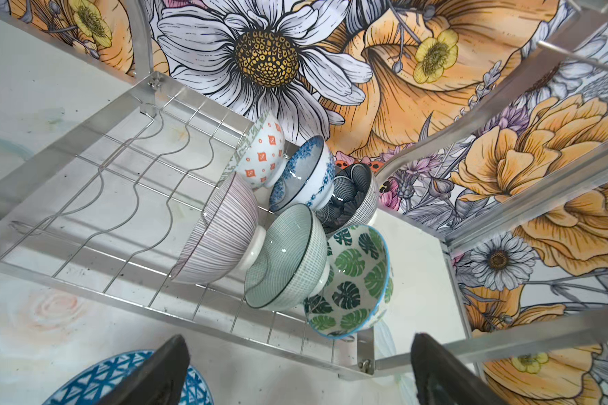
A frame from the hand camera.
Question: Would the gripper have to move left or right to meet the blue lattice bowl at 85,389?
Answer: Left.

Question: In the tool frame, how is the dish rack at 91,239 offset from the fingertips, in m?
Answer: Left 0.224 metres / down 0.045 metres / forward 0.153 metres.

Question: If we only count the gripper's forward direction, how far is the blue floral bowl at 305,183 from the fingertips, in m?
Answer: 0.194 metres.

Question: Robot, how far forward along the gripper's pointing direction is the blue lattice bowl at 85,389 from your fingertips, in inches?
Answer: 1.1 inches.

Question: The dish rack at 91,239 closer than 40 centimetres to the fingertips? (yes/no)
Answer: Yes.

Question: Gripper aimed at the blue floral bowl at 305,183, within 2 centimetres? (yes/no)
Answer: Yes.

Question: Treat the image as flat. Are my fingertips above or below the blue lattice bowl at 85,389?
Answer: Above.

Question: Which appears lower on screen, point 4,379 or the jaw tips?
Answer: Point 4,379.

